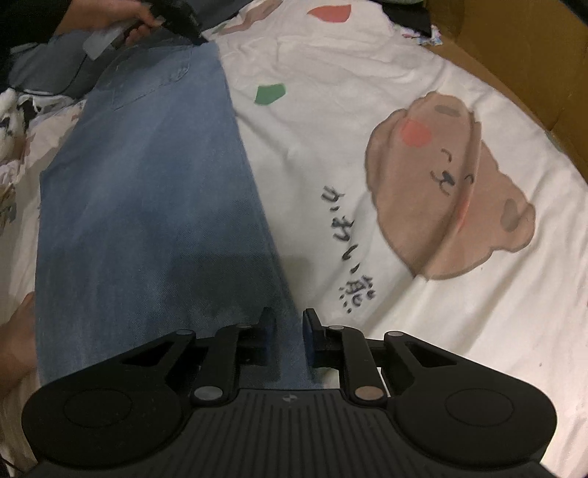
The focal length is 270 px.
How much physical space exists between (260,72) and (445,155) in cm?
25.1

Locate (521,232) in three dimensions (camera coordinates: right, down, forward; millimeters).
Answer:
(195, -17, 175)

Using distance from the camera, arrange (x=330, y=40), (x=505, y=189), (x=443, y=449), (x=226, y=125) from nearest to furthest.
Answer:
(x=443, y=449), (x=505, y=189), (x=226, y=125), (x=330, y=40)

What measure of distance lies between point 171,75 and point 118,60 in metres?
0.299

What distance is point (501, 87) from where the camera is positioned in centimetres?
29.6

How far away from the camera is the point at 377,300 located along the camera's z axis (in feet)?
0.569

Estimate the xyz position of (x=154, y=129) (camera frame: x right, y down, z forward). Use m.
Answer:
(-0.170, -0.146, 0.274)

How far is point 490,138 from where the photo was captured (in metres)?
0.218

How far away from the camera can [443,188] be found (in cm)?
20.1

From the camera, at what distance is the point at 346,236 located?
0.645 ft

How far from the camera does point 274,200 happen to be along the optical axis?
0.210 metres

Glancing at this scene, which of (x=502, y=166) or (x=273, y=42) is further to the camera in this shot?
(x=273, y=42)

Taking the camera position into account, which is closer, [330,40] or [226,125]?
[226,125]

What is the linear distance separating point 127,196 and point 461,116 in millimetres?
362

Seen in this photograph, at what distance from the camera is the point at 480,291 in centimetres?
16.3

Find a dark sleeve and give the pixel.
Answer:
(33, 14)

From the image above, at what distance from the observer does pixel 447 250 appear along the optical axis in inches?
7.07

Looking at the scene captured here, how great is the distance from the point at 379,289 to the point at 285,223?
83 millimetres
